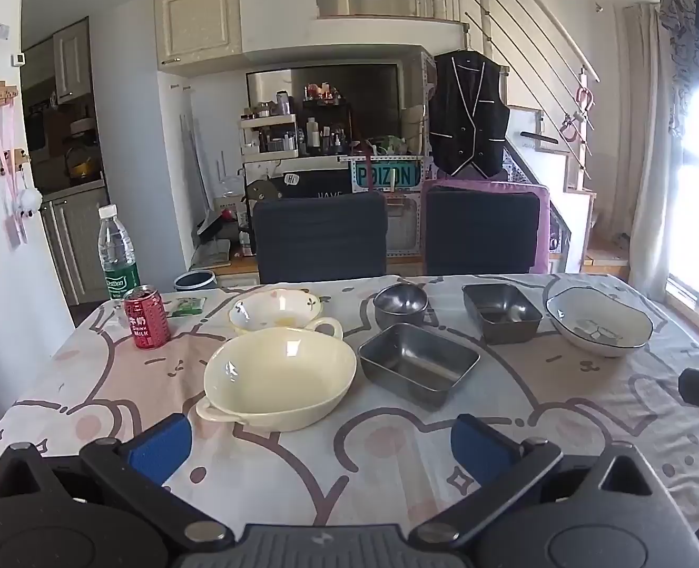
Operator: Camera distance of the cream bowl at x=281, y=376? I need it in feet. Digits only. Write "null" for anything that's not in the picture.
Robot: 1.7
